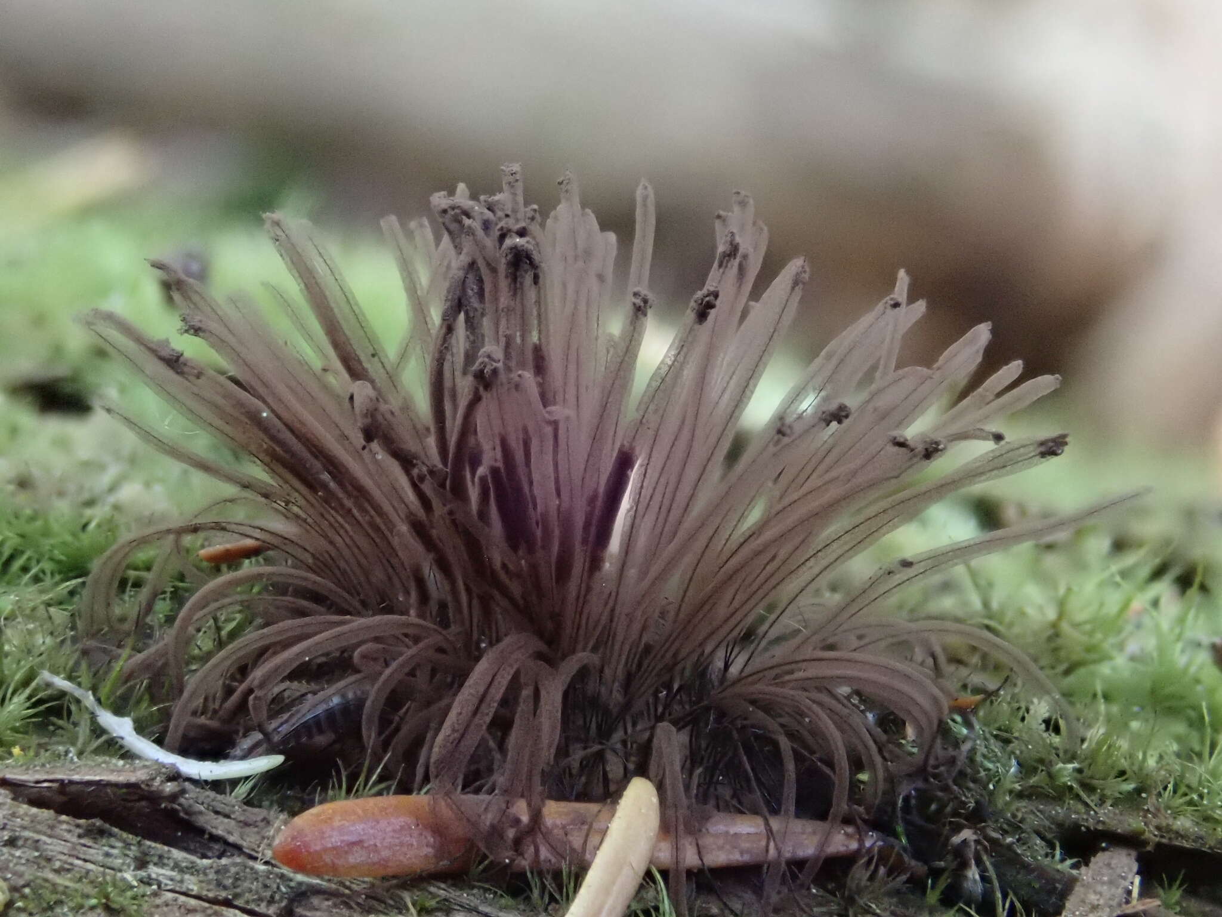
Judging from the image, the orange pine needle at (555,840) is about 1.4 centimeters long.
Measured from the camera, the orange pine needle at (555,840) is 3.3 centimeters away.
